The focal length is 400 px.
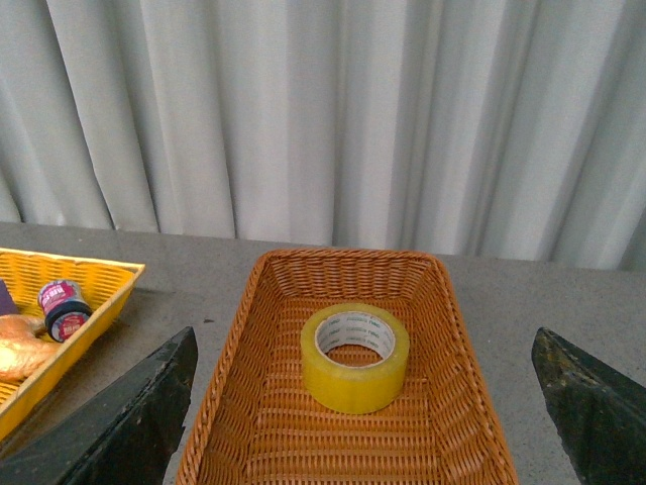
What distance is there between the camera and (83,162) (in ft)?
2.203

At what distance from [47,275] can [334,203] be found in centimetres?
43.4

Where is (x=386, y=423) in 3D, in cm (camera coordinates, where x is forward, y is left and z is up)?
(38.6, -6.0, -17.0)

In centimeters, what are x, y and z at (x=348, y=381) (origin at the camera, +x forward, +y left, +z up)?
(36.9, -2.3, -12.3)

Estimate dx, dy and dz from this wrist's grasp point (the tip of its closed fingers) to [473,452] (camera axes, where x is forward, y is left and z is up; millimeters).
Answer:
(219, -113, -141)

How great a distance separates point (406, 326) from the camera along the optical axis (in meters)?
0.499

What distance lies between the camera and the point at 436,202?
25.90 inches

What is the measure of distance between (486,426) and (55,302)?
1.562 feet

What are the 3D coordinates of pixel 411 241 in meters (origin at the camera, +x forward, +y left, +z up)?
(0.718, -0.157, 0.010)

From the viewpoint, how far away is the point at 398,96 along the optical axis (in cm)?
55.4

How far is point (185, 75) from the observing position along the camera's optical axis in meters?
0.563

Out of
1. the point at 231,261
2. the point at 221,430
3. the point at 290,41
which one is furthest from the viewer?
the point at 231,261

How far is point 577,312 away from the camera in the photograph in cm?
54.4

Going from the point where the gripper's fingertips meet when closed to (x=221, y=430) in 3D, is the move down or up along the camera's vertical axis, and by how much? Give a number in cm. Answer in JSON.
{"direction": "down", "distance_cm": 13.1}

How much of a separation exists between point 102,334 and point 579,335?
0.604 meters

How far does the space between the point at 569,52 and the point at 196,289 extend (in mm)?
594

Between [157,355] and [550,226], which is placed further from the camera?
[550,226]

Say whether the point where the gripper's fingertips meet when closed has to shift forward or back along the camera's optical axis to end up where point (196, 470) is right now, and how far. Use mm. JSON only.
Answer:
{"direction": "forward", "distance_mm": 187}

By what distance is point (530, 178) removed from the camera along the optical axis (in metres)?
0.606

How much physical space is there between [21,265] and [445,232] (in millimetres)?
636

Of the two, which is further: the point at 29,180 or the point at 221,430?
the point at 29,180

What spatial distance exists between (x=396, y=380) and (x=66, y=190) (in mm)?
652

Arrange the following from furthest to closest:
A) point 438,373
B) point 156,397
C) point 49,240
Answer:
1. point 49,240
2. point 438,373
3. point 156,397

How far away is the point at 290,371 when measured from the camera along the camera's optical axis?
442 mm

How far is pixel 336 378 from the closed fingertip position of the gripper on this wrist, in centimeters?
28.7

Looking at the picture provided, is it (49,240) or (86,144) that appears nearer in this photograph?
(86,144)

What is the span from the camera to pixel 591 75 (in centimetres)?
50.5
